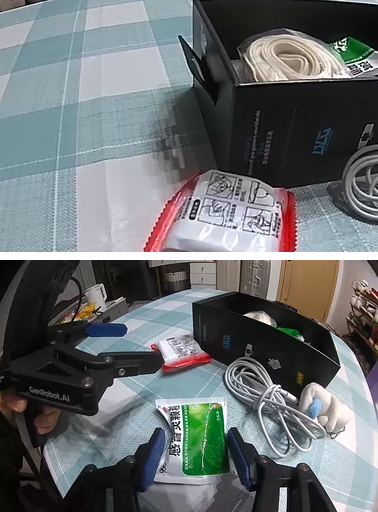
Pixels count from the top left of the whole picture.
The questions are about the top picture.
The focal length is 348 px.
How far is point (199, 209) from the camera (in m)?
0.159
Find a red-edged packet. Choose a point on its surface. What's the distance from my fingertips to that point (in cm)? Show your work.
Where the fingertips would meet: pixel (217, 250), depth ≈ 13.1 cm
Red-edged packet: pixel (223, 230), depth ≈ 15.2 cm
Forward = object depth − fingertip depth = 15.2 − 13.1 = 2.1 cm
Right of the fingertips ≈ 0.3 cm
Down from the fingertips ≈ -0.3 cm
Total distance = √(forward² + right² + down²) = √(2.1² + 0.3² + (-0.3)²) = 2.1 cm
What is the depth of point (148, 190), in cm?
19.9
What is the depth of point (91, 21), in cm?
37.9
